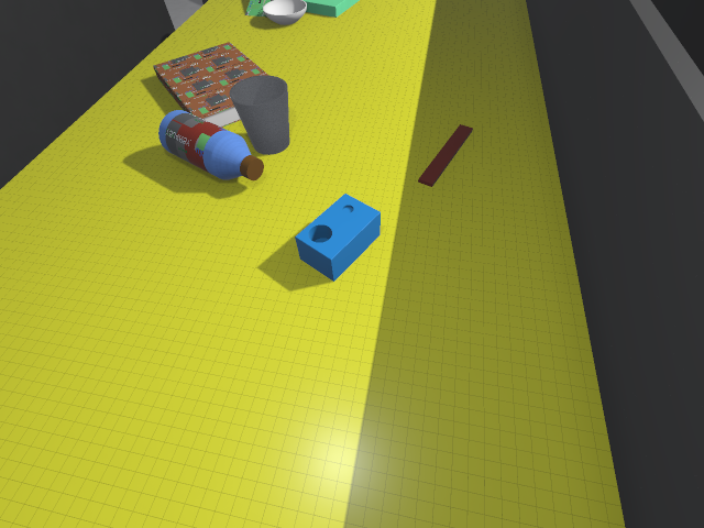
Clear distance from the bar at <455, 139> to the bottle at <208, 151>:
21 centimeters
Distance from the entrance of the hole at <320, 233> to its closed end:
2 centimeters
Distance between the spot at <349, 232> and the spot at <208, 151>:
23 centimeters
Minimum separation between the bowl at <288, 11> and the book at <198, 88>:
14 centimeters
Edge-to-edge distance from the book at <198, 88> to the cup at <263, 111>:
6 centimeters
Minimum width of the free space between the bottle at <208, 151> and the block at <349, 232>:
13 centimeters
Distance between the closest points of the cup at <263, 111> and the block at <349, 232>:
16 centimeters
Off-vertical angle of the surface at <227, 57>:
90 deg
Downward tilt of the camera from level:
53 deg
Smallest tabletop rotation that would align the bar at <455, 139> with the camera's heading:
35 deg
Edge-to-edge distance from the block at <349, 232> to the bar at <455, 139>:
11 centimeters
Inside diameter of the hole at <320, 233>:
3 centimeters
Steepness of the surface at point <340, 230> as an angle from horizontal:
0 deg
